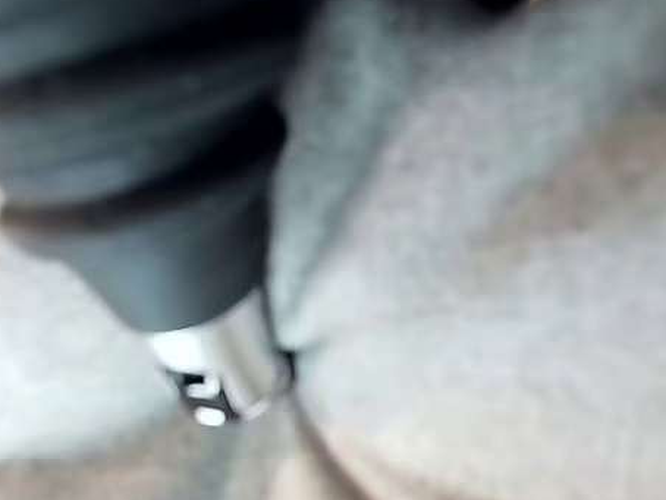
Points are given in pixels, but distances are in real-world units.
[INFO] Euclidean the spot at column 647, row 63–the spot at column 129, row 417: 11.0 cm
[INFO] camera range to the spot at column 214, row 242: 6.6 cm
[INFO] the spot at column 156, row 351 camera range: 7.4 cm
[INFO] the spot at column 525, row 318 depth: 7.3 cm
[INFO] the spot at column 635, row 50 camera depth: 7.2 cm
